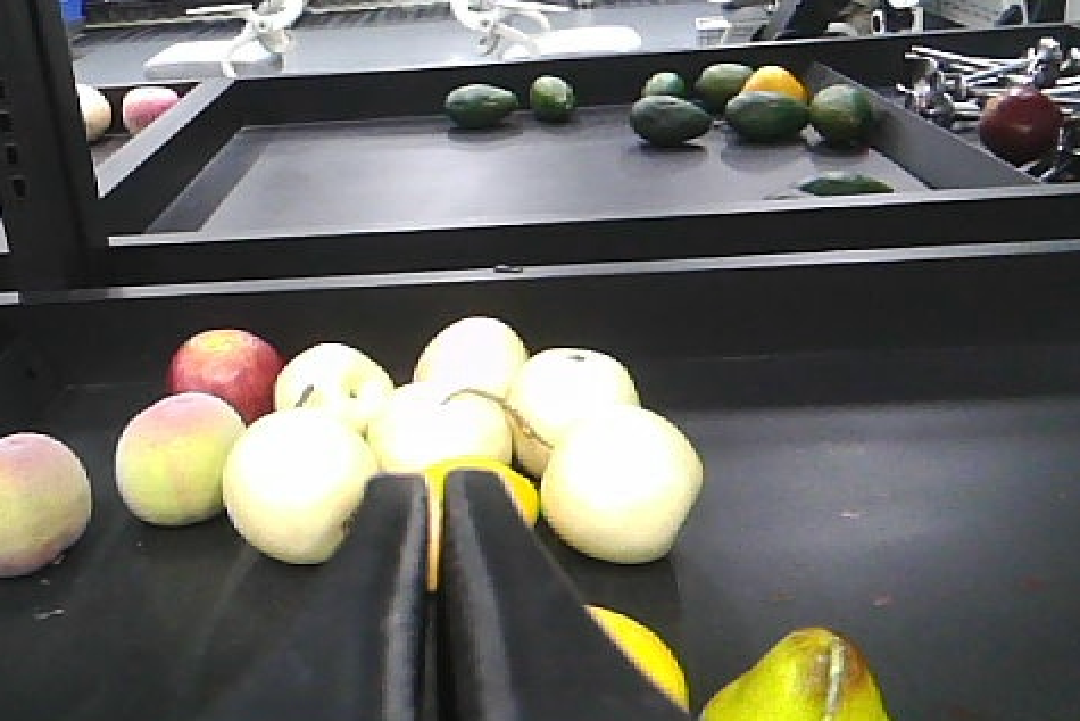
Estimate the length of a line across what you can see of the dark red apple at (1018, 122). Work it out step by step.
Real span ≈ 7.6 cm
Edge pixels: (987, 102), (1053, 146)
Apparent span = √((1053 − 987)² + (146 − 102)²) = 79 px
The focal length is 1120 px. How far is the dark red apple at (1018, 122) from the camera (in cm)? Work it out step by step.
Depth = focal length × real span / apparent span = 1120 × 7.6 / 79 = 107.7 cm
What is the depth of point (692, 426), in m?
0.72
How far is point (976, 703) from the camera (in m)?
0.48
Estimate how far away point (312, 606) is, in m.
0.09
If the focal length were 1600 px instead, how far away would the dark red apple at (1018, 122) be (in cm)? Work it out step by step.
Depth = focal length × real span / apparent span = 1600 × 7.6 / 79 = 153.9 cm
